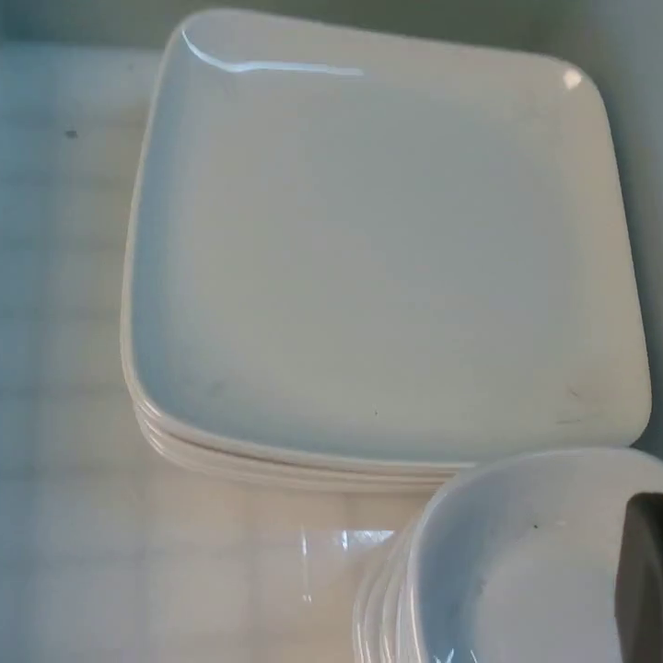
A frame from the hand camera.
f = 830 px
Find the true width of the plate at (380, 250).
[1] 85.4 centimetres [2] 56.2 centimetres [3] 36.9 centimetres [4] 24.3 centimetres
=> [4] 24.3 centimetres
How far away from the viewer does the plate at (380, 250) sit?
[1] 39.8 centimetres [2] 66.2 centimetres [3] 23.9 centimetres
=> [1] 39.8 centimetres
